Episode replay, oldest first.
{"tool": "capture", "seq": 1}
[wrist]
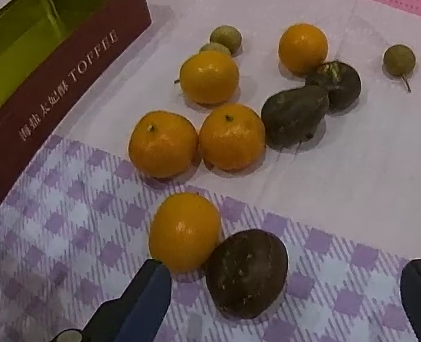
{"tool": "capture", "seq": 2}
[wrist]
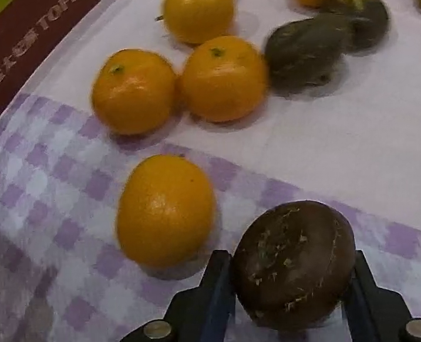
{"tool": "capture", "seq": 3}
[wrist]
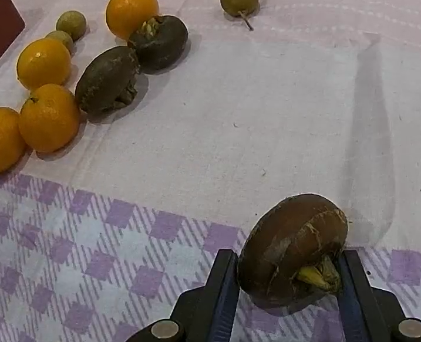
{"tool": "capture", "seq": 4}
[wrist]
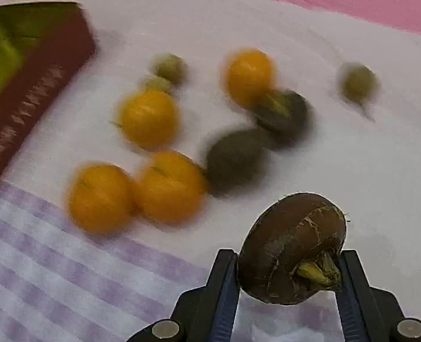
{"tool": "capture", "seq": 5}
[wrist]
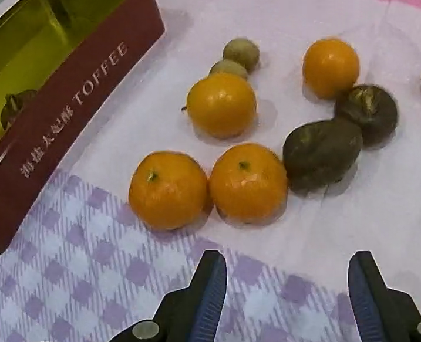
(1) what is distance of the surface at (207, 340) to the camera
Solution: 4 in
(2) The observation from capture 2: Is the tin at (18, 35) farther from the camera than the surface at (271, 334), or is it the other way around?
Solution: The tin at (18, 35)
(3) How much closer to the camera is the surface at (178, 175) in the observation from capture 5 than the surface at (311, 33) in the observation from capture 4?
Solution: 4 in
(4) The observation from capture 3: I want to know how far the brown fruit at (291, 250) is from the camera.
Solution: 4 in
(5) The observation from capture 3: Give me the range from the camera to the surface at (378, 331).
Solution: 3 in
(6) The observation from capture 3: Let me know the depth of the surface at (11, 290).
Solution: 6 in
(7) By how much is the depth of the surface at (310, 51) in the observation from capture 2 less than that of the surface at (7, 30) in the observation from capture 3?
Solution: 6 in
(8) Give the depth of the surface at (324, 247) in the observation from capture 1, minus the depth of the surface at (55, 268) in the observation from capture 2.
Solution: 1 in
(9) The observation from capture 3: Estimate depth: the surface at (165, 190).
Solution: 7 in
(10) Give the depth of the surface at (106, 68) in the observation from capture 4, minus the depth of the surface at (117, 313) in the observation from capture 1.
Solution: 8 in
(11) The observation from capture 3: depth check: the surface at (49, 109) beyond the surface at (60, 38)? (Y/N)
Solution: N
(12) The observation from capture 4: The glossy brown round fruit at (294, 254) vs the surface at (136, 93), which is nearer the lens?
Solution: The glossy brown round fruit at (294, 254)
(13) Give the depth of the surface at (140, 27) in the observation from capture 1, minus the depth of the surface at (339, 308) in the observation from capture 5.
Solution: 6 in
